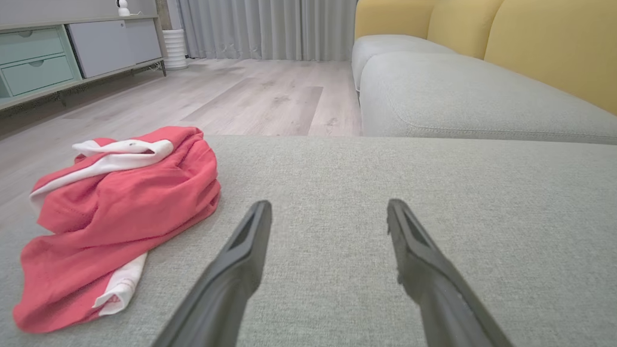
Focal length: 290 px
Is the garment seen at (x=116, y=203) narrow enough relative to a 5 cm gripper opening? (yes/no) No
left or right: which way does the yellow back cushion seen at (x=605, y=36) go to reach the garment seen at (x=116, y=203)? Left
To get to the garment seen at (x=116, y=203), which way along the depth axis does the yellow back cushion seen at (x=605, y=36) move, closer to the camera or farther from it? Closer
